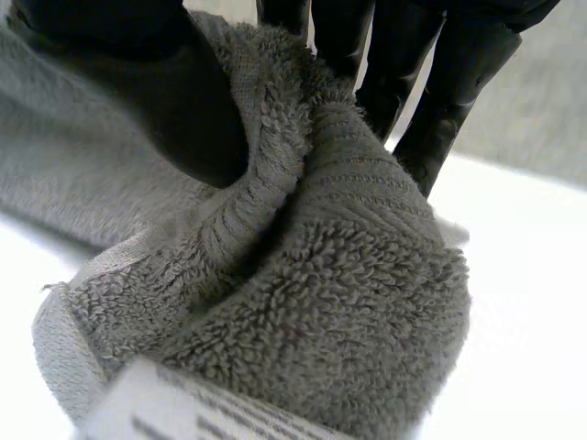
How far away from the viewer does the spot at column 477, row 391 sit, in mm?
It's 261 millimeters away.

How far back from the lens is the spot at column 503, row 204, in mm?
Depth: 492 millimeters.

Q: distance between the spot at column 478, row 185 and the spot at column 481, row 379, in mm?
Straight line: 337 millimeters.

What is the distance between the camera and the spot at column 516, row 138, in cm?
Approximately 62.3 centimeters.

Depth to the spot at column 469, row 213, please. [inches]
The camera is 18.0 inches from the spot at column 469, row 213.

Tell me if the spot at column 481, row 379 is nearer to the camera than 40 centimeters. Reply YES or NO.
YES.

